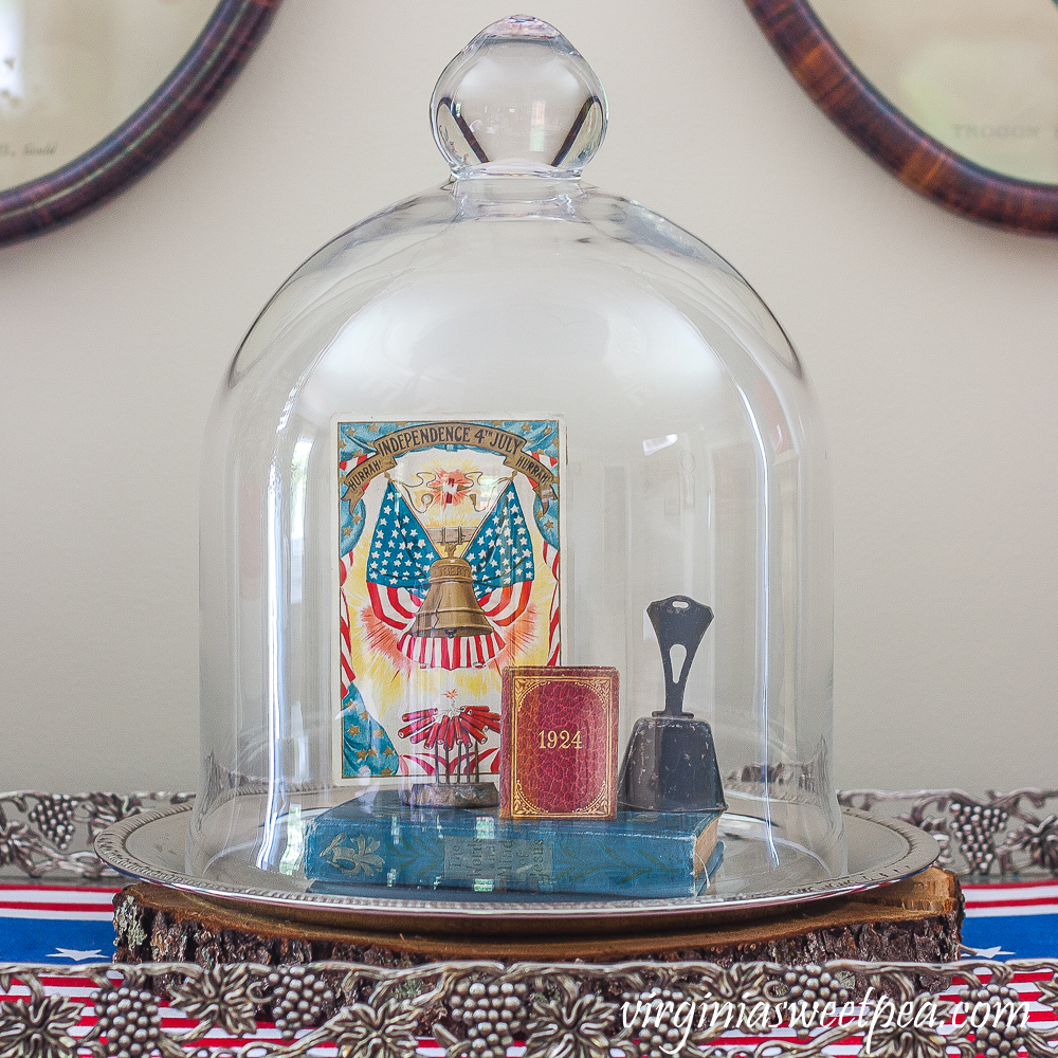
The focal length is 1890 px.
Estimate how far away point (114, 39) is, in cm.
98.6
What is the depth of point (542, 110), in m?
0.755
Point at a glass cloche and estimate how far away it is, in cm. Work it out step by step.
Position in the image: (516, 543)
Endpoints: (516, 16), (523, 898)
Size in pixels = sqrt((523 - 516)^2 + (898 - 16)^2) = 882 px
Physical size ≈ 35.2 cm
Depth = focal length * physical size / size in pixels = 1890 * 35.2 / 882 = 75.4 cm
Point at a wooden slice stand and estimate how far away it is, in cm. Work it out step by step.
Position in the image: (381, 944)
Endpoints: (121, 937), (959, 931)
Size in pixels = sqrt((959 - 121)^2 + (937 - 931)^2) = 838 px
Physical size ≈ 29.2 cm
Depth = focal length * physical size / size in pixels = 1890 * 29.2 / 838 = 65.9 cm
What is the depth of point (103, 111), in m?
0.986
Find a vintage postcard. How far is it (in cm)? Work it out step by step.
Position in the image: (441, 587)
Endpoints: (406, 774), (473, 419)
Size in pixels = sqrt((473 - 406)^2 + (774 - 419)^2) = 361 px
Physical size ≈ 14.1 cm
Depth = focal length * physical size / size in pixels = 1890 * 14.1 / 361 = 73.8 cm
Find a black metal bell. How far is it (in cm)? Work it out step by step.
Position in the image: (673, 731)
Endpoints: (669, 809), (679, 596)
Size in pixels = sqrt((679 - 669)^2 + (809 - 596)^2) = 213 px
Physical size ≈ 8.2 cm
Depth = focal length * physical size / size in pixels = 1890 * 8.2 / 213 = 72.8 cm
